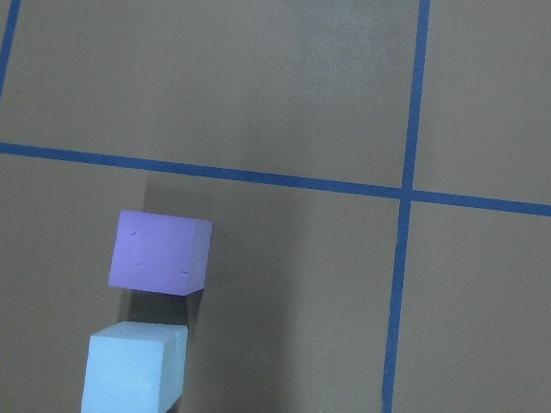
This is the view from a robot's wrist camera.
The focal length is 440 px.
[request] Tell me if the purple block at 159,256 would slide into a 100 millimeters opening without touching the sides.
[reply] yes
